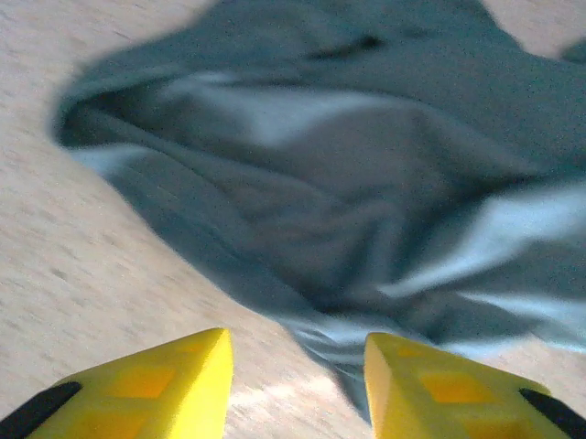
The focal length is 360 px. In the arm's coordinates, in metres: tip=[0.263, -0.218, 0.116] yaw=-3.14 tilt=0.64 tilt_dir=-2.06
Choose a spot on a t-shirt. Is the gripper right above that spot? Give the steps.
T-shirt: pixel (348, 182)
Going straight down, the gripper lands at: (242, 302)
Error right in the picture ≈ 0.061 m
Error up in the picture ≈ 0.064 m
Picture right, in the arm's axes = (cos(yaw), sin(yaw)) = (cos(-3.14), sin(-3.14)) = (-1.000, -0.002)
Picture up, in the arm's axes = (-sin(yaw), cos(yaw)) = (0.002, -1.000)
Move = error right × picture right + error up × picture up = 0.061 × (-1.000, -0.002) + 0.064 × (0.002, -1.000) = (-0.061, -0.064) m
New position = tip + move = (0.263, -0.218) + (-0.061, -0.064) = (0.202, -0.282) m
Distance to move = √((-0.061)² + (-0.064)²) = 0.088 m
Lined up (within 0.02 m)? 0.088 ≥ 0.02, so no
